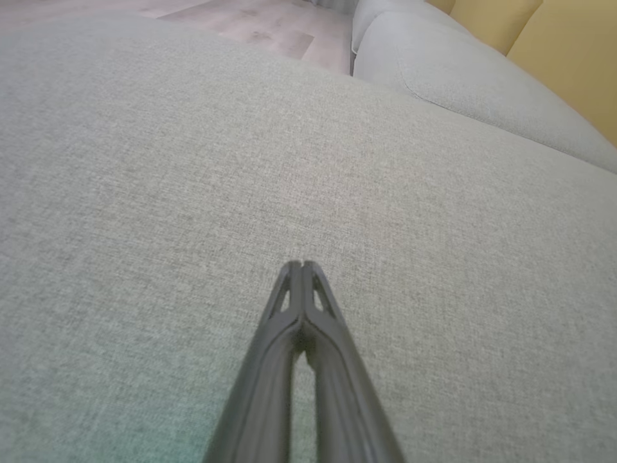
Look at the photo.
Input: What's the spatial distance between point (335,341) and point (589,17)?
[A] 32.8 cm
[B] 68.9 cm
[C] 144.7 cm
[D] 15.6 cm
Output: C
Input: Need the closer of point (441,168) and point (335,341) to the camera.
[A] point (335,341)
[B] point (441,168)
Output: A
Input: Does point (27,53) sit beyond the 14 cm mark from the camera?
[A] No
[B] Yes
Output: B
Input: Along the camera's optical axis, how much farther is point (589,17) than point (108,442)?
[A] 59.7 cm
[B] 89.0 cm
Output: B
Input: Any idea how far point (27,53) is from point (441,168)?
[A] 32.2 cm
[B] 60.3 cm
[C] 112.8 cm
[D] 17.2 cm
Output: A
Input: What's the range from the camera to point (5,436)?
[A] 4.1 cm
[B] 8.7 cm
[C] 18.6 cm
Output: B
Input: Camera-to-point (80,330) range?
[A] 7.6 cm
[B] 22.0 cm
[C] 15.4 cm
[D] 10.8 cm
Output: D
